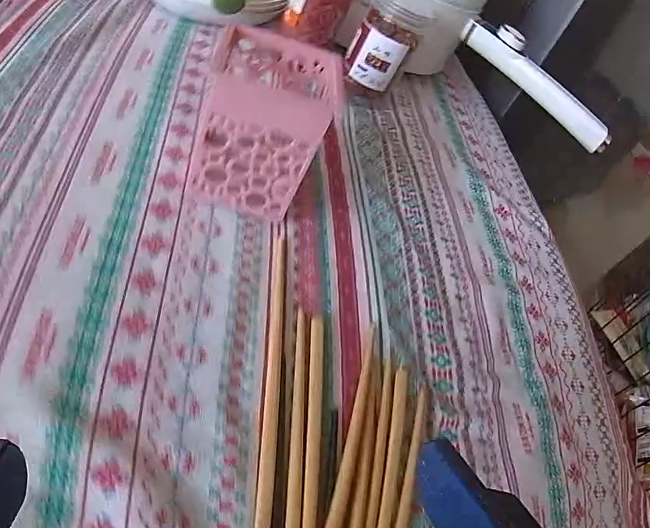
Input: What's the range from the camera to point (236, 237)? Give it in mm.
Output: Maybe 309 mm.
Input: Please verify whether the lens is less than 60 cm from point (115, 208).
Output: yes
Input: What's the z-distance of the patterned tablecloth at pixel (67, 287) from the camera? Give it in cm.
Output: Close to 23.8 cm.
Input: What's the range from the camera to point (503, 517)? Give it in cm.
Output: Its depth is about 8.0 cm.
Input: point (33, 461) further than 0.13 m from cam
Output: yes
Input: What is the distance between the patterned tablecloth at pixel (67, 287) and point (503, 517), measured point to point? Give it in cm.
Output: Estimated: 24.1 cm.
